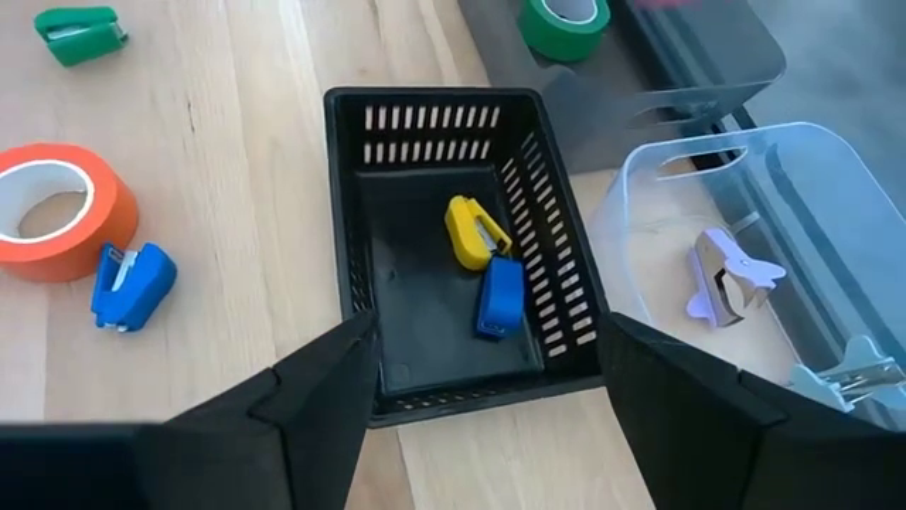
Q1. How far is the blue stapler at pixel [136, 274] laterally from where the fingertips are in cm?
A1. 15.1 to the left

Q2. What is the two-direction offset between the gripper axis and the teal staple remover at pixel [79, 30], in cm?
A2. 21.5 to the left, 8.2 up

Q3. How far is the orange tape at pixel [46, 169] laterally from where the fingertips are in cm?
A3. 19.9 to the left

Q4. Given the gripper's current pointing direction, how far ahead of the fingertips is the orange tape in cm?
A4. 11.6

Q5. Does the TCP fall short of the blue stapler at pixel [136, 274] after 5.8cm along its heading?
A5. Yes.

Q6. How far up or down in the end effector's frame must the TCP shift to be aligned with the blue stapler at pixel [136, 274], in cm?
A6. 2.4 down

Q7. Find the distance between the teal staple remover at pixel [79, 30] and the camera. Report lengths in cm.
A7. 25.1

